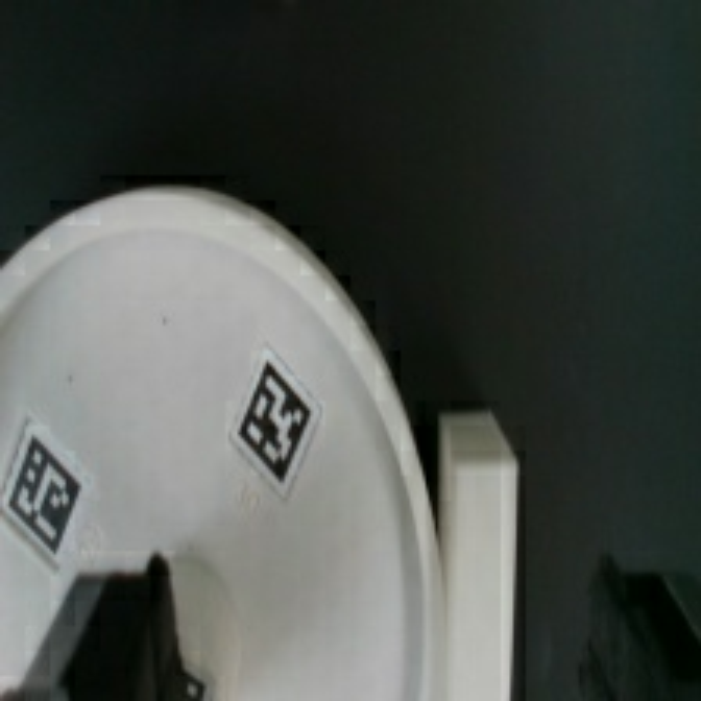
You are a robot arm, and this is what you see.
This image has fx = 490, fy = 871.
How far off is the disc seen at <189, 408> from whoever took this picture (inches)?

7.3 inches

How far off is the surface at <208, 255> from whoever took this picture (inches)?

7.0 inches

How far off is the surface at <79, 608> from whoever took this picture (inches)?

2.9 inches

How far off is the surface at <323, 255> from whoever took this picture (inches)?

7.2 inches

How far off is the surface at <442, 336> from whoever took this picture (inches)?

7.5 inches

How far off is the surface at <170, 455> from whoever took this picture (inches)?

7.4 inches

depth of the surface at <4, 480>
Use inches.

7.4 inches

How far do you reckon the disc seen at <189, 408> is from the surface at <4, 480> (inches)?

2.8 inches

